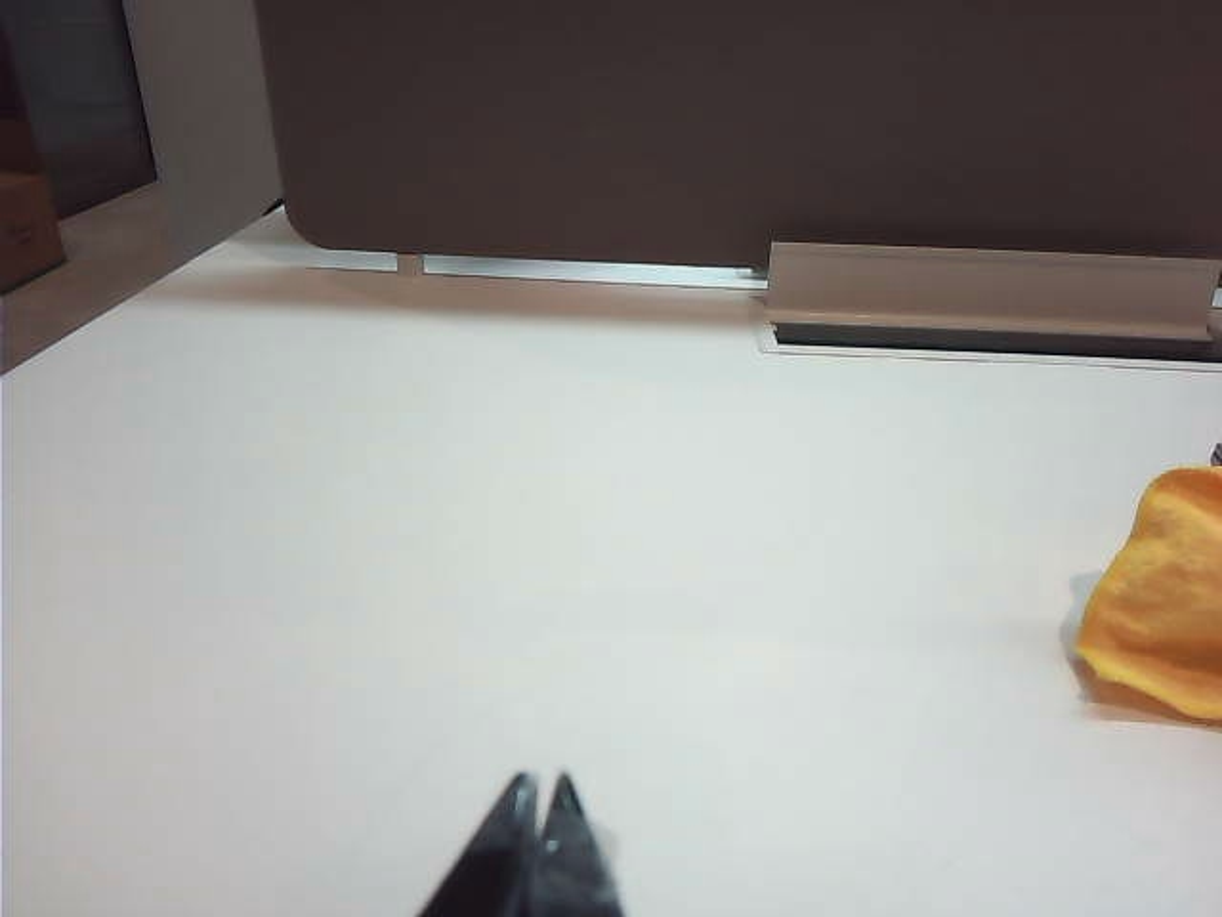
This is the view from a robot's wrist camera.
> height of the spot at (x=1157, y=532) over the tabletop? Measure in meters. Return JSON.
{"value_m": 0.046}
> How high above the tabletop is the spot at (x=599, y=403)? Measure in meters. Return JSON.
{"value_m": 0.000}
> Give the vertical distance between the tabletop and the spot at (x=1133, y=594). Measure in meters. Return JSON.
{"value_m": 0.026}
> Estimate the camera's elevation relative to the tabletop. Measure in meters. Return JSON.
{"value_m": 0.237}
